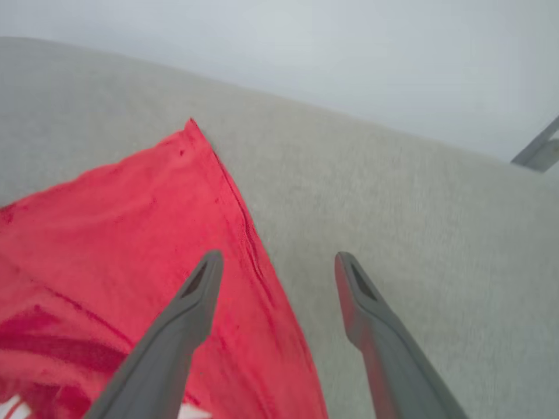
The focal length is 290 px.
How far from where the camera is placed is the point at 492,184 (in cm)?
30.6

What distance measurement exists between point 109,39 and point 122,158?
14.92 inches

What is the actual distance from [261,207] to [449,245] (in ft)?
0.582

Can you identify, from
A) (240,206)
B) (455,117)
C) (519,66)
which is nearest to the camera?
(240,206)

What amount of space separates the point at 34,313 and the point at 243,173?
213 millimetres

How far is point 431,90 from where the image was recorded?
44.0 centimetres

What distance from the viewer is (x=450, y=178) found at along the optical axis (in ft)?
1.001

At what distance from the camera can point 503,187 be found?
30.6 cm

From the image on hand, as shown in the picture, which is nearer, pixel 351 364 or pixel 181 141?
pixel 351 364

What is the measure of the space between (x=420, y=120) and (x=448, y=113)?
0.139ft

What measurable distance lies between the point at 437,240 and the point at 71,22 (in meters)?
0.710

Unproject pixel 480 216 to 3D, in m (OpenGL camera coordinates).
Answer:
(0.198, -0.007, -0.285)

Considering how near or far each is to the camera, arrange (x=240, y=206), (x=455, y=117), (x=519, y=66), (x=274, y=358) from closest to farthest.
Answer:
(x=274, y=358), (x=240, y=206), (x=519, y=66), (x=455, y=117)

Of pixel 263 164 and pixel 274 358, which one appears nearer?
pixel 274 358

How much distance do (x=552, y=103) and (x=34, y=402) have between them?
0.648 metres

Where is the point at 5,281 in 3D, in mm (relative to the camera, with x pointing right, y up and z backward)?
(-235, -62, -236)

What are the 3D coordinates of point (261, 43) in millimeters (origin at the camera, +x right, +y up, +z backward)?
(-29, 275, -471)

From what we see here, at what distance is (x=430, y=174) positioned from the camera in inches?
12.02

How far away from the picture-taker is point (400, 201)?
286 mm

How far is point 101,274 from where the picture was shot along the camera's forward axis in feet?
0.799

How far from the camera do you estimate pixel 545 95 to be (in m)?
0.385

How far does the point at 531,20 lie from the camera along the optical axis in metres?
0.317
